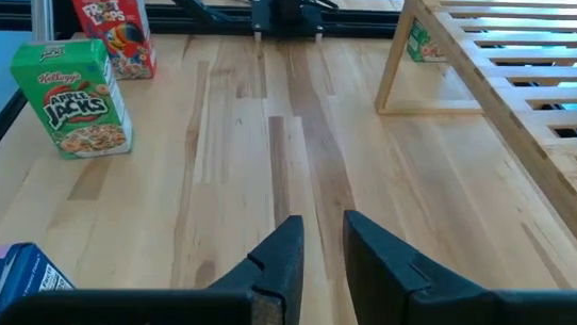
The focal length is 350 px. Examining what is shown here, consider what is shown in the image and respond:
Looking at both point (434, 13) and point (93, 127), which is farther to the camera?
point (93, 127)

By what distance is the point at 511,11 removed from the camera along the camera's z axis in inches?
13.25

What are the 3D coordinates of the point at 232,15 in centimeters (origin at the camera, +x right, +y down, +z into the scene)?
(-10.1, -26.7, 62.9)

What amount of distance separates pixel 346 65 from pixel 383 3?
278 mm

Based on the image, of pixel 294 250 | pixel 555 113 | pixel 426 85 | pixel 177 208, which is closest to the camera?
pixel 294 250

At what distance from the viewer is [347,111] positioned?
487 mm

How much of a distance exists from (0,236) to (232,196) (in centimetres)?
22.0

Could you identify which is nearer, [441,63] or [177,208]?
[177,208]

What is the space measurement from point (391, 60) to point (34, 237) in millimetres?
432

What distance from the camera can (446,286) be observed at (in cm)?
6.0

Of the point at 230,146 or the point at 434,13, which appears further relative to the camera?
the point at 230,146

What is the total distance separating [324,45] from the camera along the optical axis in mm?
611

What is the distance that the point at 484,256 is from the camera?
342 millimetres

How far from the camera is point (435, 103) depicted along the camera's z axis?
500 millimetres

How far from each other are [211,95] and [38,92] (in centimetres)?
21.0

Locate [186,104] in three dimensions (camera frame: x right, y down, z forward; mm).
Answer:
(-139, -79, 474)

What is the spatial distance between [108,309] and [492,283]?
0.37 metres

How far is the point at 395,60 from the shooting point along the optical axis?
427 millimetres

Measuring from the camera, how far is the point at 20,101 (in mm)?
458

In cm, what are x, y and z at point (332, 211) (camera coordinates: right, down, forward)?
(4.7, 5.2, 36.9)

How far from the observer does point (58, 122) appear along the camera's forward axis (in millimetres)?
356

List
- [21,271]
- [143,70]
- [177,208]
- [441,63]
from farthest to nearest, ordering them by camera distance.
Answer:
[441,63] → [143,70] → [177,208] → [21,271]

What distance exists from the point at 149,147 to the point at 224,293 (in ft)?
1.35
